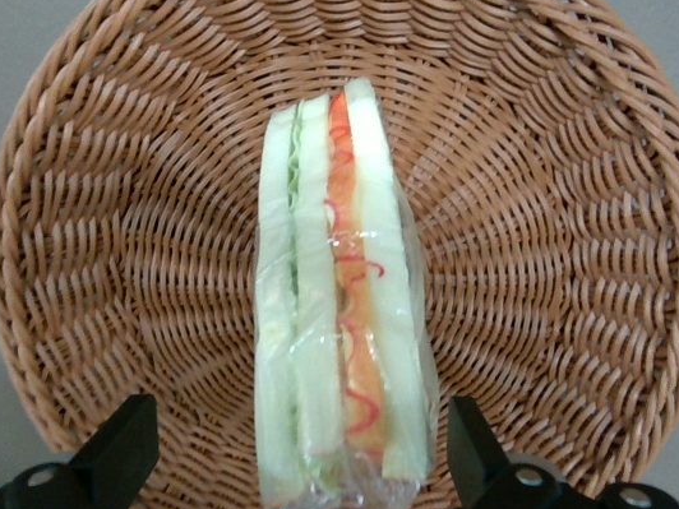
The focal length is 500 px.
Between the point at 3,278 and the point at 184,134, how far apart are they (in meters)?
0.098

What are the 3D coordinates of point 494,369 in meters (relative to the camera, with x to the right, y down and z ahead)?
(0.077, 0.057, 0.246)

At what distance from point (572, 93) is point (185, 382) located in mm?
225

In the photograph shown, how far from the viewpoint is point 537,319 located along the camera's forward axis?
237mm

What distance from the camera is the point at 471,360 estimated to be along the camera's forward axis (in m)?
0.245

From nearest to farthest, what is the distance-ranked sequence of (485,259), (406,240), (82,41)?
(406,240) → (82,41) → (485,259)

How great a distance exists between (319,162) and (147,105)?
0.098 meters

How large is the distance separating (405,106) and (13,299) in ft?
0.615

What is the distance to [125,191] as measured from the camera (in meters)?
0.236

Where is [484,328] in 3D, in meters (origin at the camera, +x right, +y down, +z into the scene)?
(0.070, 0.036, 0.240)

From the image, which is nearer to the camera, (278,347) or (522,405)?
(278,347)

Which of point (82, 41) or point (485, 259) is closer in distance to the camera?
point (82, 41)

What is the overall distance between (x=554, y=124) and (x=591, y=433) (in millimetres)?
136

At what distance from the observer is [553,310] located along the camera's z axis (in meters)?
0.237

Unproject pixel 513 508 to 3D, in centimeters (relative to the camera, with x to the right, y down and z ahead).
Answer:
(3.3, 4.9, 9.5)

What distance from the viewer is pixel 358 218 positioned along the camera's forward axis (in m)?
0.155

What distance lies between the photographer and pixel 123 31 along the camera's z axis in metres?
0.183

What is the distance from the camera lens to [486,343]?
24.2cm

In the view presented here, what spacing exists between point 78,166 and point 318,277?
0.131 metres

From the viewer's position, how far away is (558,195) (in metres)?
0.225

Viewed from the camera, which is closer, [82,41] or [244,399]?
[82,41]

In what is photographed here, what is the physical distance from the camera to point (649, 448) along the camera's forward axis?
0.664 ft

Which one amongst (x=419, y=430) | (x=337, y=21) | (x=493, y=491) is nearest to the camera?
(x=493, y=491)
